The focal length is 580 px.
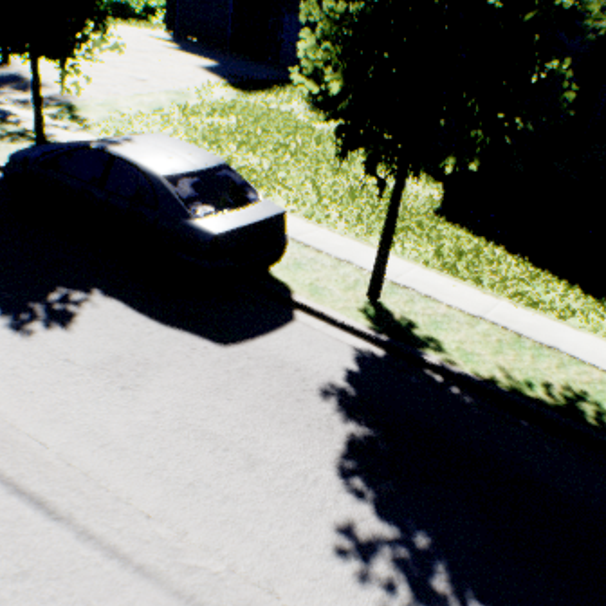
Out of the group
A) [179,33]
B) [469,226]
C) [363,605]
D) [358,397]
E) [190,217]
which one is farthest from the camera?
[179,33]

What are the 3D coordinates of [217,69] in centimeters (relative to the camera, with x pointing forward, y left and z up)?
(2461, 312, 888)

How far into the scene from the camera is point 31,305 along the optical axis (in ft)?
25.8

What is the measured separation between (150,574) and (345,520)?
1.75 m

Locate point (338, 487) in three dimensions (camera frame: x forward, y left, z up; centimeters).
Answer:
(556, -36, -186)

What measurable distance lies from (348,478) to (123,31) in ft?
91.5

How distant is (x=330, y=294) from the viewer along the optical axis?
30.9ft

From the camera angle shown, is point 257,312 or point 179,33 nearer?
point 257,312

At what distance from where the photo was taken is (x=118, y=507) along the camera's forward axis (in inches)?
197

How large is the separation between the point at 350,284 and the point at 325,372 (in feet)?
9.17

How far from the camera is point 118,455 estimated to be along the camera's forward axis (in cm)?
559

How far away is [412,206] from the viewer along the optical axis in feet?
48.6

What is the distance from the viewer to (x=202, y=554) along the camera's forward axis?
15.3 feet

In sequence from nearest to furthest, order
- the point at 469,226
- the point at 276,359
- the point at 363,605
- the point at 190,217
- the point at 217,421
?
the point at 363,605, the point at 217,421, the point at 276,359, the point at 190,217, the point at 469,226

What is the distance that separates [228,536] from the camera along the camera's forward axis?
4.85 m

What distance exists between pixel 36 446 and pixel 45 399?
739 mm

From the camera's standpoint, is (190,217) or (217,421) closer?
(217,421)

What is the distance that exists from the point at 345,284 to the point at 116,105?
11714mm

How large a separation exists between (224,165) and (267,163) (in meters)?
6.92

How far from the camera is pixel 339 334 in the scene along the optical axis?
8515 millimetres

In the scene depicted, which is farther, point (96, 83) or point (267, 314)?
point (96, 83)

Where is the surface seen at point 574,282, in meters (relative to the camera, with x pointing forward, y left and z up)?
(12.07, -5.92, 0.43)

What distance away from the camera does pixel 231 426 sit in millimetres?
6211
